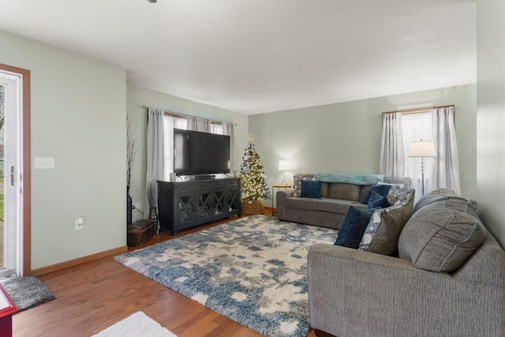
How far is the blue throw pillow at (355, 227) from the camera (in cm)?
166.6
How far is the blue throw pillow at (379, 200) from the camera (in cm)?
245.7
